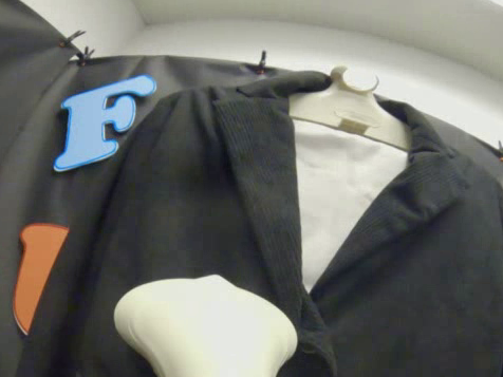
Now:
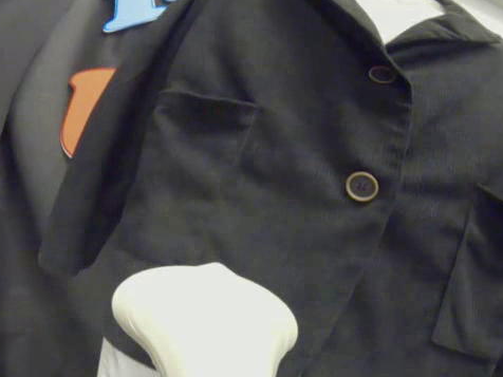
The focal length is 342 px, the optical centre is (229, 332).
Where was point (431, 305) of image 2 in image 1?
out of view
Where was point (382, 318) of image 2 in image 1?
out of view
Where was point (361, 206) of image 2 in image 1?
out of view
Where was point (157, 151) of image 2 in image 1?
out of view
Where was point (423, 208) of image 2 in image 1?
out of view
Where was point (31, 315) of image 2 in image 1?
out of view
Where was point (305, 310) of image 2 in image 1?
out of view
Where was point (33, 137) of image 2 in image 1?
out of view
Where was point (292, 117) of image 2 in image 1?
out of view
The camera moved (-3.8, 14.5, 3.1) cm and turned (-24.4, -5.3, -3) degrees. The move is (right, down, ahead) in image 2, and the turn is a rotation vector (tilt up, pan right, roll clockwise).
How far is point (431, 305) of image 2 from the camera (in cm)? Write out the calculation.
In image 1: out of view, so can't triangulate
Depth by eye ~ 23.5 cm
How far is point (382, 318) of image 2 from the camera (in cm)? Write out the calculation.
In image 1: out of view, so can't triangulate
Depth by eye ~ 24.2 cm
